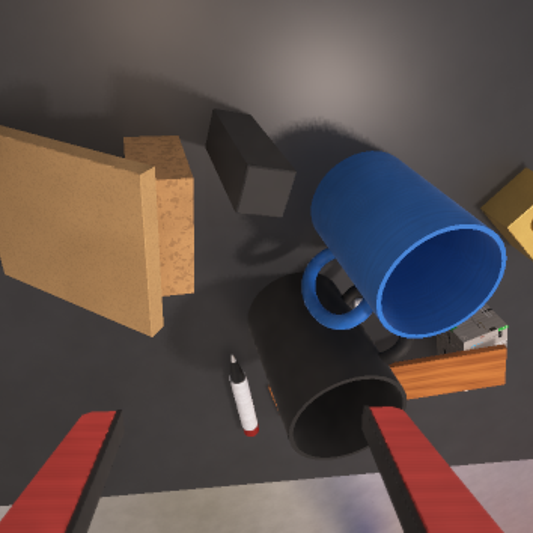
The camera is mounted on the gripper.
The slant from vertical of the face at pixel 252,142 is 0 deg.
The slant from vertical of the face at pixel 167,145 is 0 deg.
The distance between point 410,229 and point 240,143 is 4.2 inches.
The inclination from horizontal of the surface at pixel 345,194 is 90 deg.
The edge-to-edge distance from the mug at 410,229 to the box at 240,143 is 2.6 inches.
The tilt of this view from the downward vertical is 39 deg.
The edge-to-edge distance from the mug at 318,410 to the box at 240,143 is 4.6 inches.
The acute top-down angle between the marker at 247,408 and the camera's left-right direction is 82 deg.
